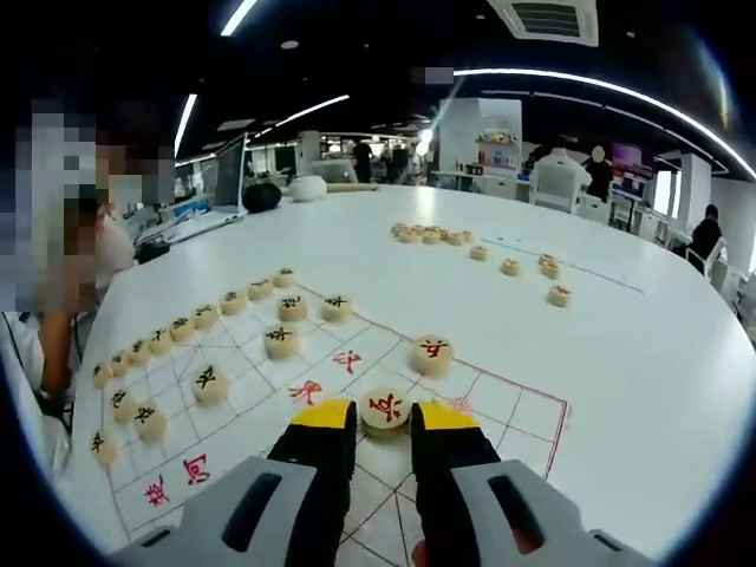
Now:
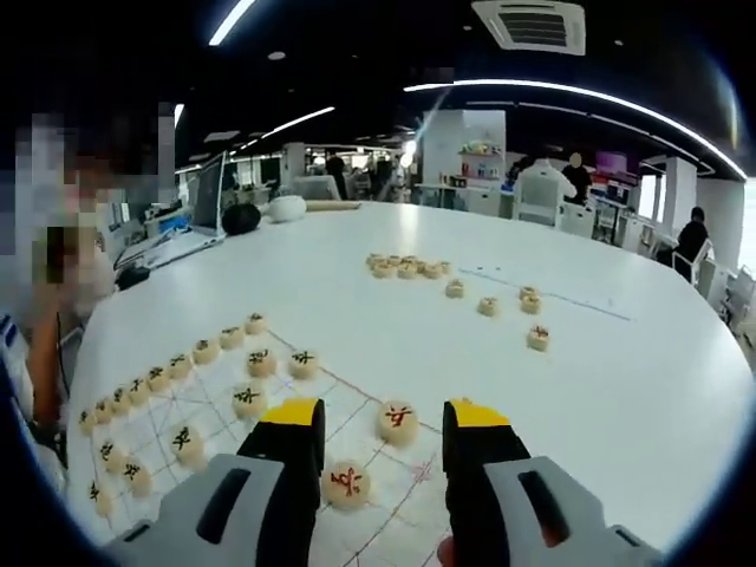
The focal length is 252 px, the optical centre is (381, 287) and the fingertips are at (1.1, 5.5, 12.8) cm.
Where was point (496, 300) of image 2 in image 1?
[518, 263]
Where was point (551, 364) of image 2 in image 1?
[571, 319]
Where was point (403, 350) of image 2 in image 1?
[432, 299]
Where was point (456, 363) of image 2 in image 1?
[483, 311]
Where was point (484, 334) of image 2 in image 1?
[507, 292]
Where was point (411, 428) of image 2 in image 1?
[447, 360]
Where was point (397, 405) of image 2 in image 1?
[433, 338]
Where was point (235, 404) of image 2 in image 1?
[265, 345]
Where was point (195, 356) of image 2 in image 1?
[222, 307]
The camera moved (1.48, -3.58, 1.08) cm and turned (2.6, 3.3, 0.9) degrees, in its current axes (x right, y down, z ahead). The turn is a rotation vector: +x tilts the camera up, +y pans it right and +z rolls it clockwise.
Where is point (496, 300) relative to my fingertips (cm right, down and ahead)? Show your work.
Match in image 1: (518, 263)
Lens distortion: too large to triangulate
Depth ≈ 27.3 cm
Right of the camera ≈ 13.5 cm
Down from the camera ≈ 1.4 cm
Offset = (right, down, depth) - fingertips = (13.5, 1.4, 27.3) - (1.1, 5.5, 12.8) = (12.4, -4.1, 14.5) cm
Would the fingertips close on that exact spot? no
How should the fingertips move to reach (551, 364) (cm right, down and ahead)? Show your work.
Match in image 1: (571, 319)
Lens distortion: too large to triangulate
Depth ≈ 18.3 cm
Right of the camera ≈ 15.4 cm
Down from the camera ≈ 7.0 cm
Offset = (right, down, depth) - fingertips = (15.4, 7.0, 18.3) - (1.1, 5.5, 12.8) = (14.3, 1.5, 5.5) cm
Would the fingertips close on that exact spot? no
